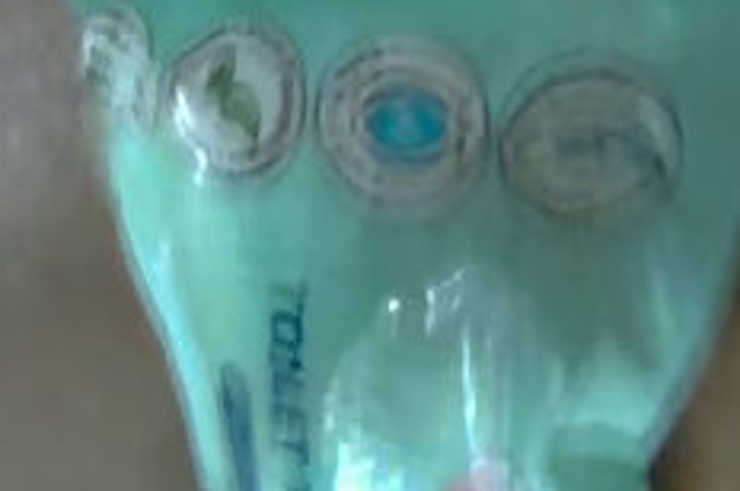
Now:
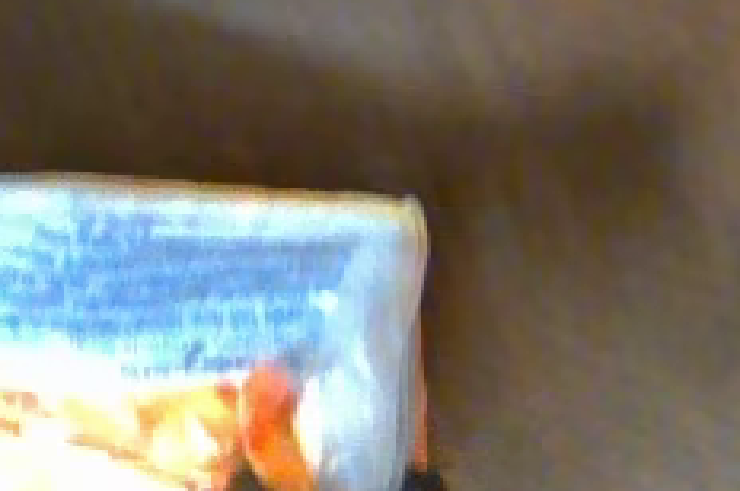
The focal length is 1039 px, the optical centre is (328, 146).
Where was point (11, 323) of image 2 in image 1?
out of view
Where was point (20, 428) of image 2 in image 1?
out of view
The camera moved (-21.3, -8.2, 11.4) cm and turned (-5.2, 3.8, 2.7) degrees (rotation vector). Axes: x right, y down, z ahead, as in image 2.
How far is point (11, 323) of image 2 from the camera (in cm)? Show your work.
Match in image 1: out of view, so can't triangulate
Estimated depth: about 9.0 cm
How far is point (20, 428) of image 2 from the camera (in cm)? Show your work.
Match in image 1: out of view, so can't triangulate
Estimated depth: about 9.3 cm
